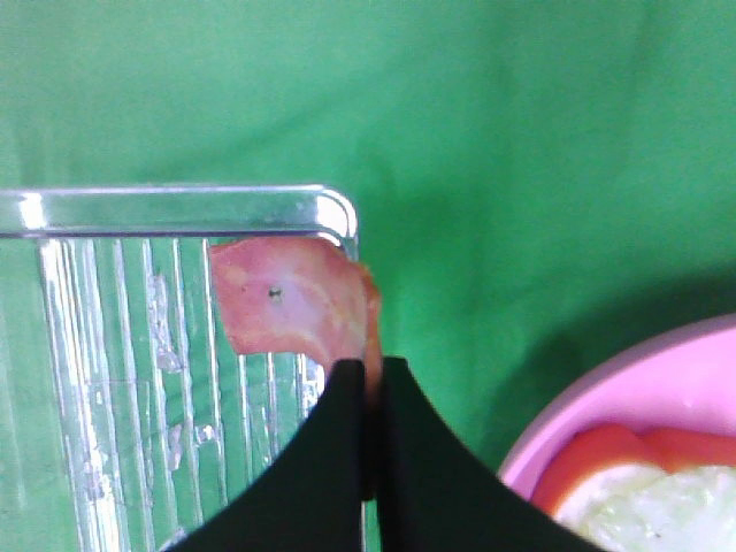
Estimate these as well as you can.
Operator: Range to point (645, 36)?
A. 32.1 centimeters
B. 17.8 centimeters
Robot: B
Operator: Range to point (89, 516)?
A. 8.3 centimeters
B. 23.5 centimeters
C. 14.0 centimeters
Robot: B
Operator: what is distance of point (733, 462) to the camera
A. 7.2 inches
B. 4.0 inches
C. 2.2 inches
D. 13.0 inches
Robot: A
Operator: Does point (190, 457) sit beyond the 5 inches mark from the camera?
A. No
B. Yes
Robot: B
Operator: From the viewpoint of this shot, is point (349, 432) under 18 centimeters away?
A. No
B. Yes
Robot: B
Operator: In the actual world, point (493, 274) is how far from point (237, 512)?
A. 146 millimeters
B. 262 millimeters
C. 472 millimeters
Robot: A
